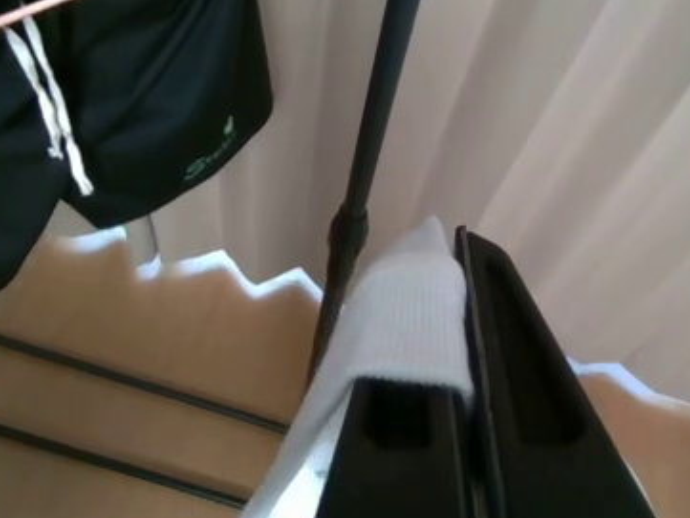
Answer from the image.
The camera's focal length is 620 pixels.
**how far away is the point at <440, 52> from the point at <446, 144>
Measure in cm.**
~19.0 cm

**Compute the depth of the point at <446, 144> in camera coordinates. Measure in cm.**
~106.4 cm

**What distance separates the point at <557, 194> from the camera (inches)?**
~41.9 in

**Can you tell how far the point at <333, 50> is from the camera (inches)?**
~37.6 in

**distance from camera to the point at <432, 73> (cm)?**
~94.0 cm

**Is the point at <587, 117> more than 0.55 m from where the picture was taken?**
yep

